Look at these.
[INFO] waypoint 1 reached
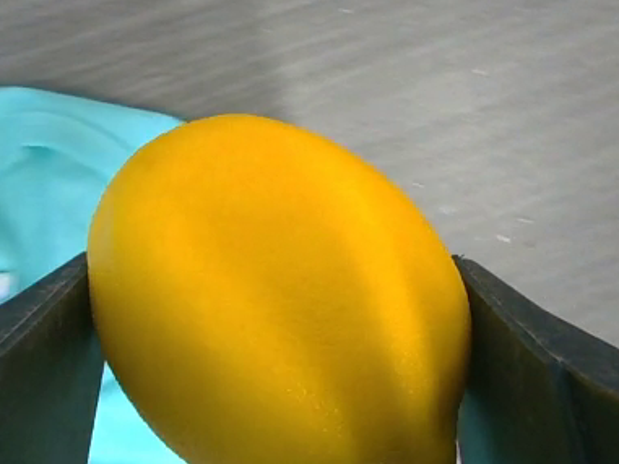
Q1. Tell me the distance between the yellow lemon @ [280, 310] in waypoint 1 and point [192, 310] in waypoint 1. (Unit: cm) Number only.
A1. 1.4

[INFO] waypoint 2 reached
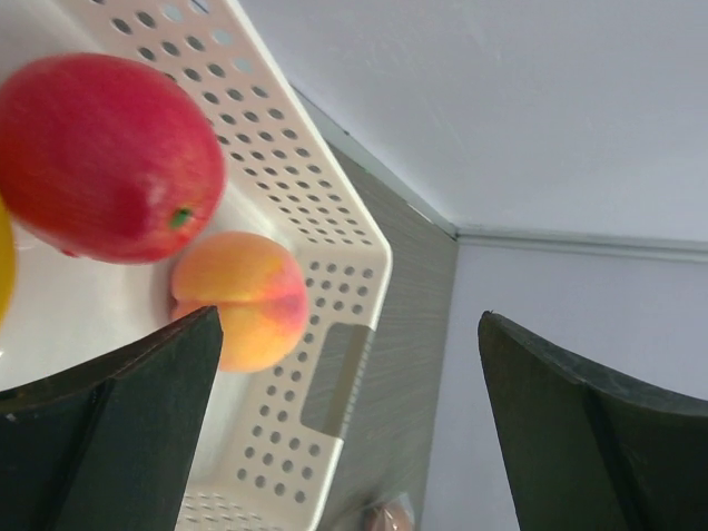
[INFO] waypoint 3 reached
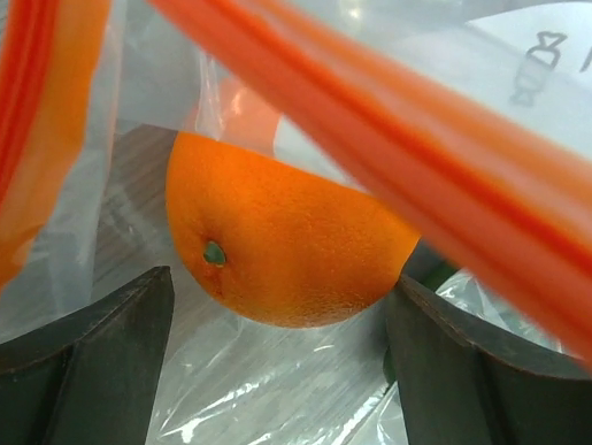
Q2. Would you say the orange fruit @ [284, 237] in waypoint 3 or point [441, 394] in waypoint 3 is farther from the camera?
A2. orange fruit @ [284, 237] in waypoint 3

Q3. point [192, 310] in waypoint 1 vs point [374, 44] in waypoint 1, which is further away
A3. point [374, 44] in waypoint 1

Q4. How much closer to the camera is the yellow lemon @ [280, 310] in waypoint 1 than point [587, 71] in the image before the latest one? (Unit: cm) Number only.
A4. 19.0

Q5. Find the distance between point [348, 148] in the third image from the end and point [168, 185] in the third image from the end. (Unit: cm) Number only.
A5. 17.5

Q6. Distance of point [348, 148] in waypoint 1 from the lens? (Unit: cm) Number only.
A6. 27.8

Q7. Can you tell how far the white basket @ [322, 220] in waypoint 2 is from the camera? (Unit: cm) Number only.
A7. 30.9

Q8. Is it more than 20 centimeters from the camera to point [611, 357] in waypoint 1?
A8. nope

